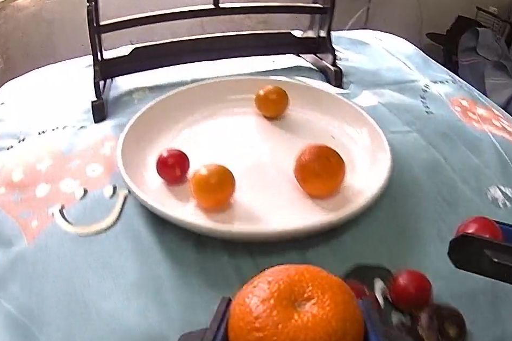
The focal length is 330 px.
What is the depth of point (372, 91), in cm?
45.3
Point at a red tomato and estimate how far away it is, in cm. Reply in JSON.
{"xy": [173, 164], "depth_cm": 26.2}
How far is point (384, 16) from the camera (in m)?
1.075
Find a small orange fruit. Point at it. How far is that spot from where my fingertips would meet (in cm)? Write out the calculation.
Where the fingertips would meet: at (293, 306), depth ~ 13.1 cm
Small orange fruit: at (319, 166), depth ~ 26.5 cm
Ahead = object depth - fingertip depth = 26.5 - 13.1 = 13.4 cm
Right of the fingertips ~ 2.1 cm
Down from the fingertips ~ -7.8 cm
Distance = sqrt(ahead**2 + right**2 + down**2) = sqrt(13.4**2 + 2.1**2 + (-7.8)**2) = 15.6 cm
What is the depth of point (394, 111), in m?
0.416
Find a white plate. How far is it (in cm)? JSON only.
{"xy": [212, 121], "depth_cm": 35.2}
